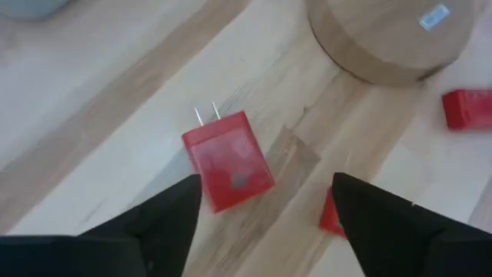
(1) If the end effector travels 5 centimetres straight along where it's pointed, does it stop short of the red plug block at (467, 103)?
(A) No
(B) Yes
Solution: B
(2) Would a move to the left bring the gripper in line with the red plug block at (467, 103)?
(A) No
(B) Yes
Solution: A
